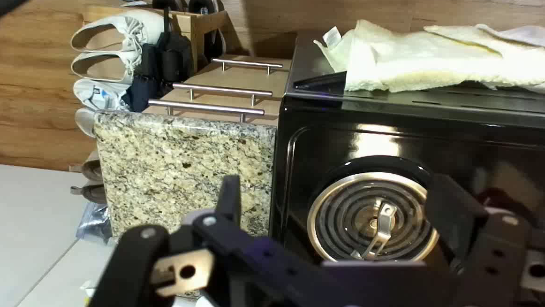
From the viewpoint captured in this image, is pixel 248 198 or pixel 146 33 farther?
pixel 146 33

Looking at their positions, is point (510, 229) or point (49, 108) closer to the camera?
point (510, 229)

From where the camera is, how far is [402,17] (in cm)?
116.2

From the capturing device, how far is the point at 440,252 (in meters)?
0.497

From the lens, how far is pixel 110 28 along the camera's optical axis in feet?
2.753

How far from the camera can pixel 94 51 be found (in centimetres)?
84.4

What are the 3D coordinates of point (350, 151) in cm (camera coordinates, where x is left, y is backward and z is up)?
(-9.9, -44.0, 0.2)

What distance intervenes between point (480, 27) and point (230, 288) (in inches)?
25.33

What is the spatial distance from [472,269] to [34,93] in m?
1.769

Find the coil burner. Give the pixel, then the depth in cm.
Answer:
(351, 220), 47.4 cm

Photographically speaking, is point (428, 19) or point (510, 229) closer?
point (510, 229)

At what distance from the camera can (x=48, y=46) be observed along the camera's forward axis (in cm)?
137.3

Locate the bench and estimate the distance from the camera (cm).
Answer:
[185,159], 53.2 cm

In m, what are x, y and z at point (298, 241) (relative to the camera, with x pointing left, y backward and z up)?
(-0.039, -0.509, -0.131)

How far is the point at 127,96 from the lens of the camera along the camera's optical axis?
2.834 ft

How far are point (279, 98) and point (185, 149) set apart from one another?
0.254 metres

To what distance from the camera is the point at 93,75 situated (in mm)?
889

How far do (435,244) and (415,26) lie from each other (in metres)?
0.929

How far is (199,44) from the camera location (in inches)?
35.94
